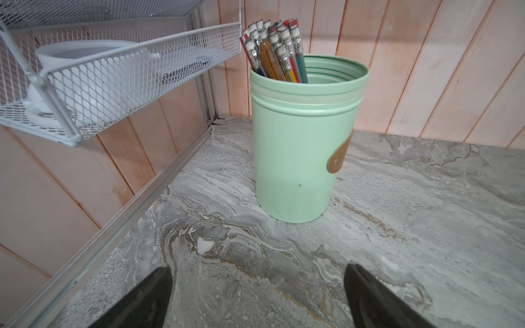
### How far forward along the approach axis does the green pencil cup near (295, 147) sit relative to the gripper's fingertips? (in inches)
3.7 in

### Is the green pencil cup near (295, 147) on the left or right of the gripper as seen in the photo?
right

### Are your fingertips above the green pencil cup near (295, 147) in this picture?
no

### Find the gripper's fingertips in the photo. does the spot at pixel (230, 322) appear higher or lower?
lower

